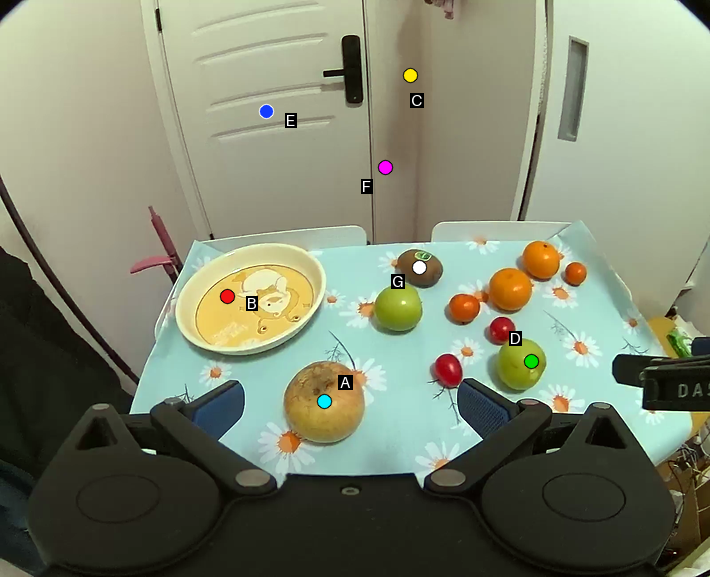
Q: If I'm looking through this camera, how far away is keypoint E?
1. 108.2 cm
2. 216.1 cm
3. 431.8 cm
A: 1. 108.2 cm
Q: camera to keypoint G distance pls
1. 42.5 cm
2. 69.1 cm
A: 1. 42.5 cm
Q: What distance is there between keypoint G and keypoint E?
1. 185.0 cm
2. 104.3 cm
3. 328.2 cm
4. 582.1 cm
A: 2. 104.3 cm
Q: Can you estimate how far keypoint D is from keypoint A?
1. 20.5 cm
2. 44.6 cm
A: 1. 20.5 cm
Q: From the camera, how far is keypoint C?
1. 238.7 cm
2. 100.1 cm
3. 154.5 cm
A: 2. 100.1 cm
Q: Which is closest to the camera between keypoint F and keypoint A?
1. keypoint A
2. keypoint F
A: 1. keypoint A
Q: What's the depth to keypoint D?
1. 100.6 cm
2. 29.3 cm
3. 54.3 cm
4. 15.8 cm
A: 2. 29.3 cm
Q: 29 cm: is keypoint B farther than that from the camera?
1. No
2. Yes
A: 2. Yes
